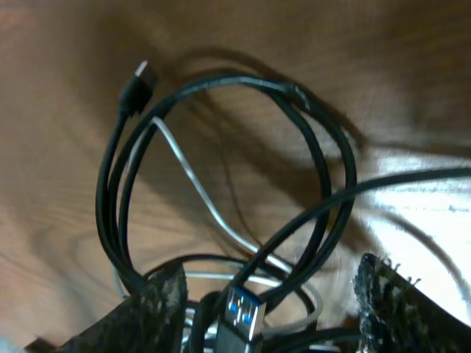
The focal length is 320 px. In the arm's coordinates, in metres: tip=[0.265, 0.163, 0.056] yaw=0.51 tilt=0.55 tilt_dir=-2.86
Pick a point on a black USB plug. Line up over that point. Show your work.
Black USB plug: pixel (136, 93)
Spot straight below the gripper: (337, 213)
Gap right in the image ≈ -0.121 m
Gap up in the image ≈ 0.050 m
Image right, in the arm's axes = (cos(yaw), sin(yaw)) = (cos(0.51), sin(0.51)) = (0.873, 0.488)
Image up, in the arm's axes = (-sin(yaw), cos(yaw)) = (-0.488, 0.873)
Move = gap right × image right + gap up × image up = -0.121 × (0.873, 0.488) + 0.050 × (-0.488, 0.873) = (-0.130, -0.015) m
Goal = tip + move = (0.265, 0.163) + (-0.130, -0.015) = (0.135, 0.148) m
Distance to move = √((-0.130)² + (-0.015)²) = 0.131 m
Lined up already (within 0.02 m)? 0.131 ≥ 0.02, so no
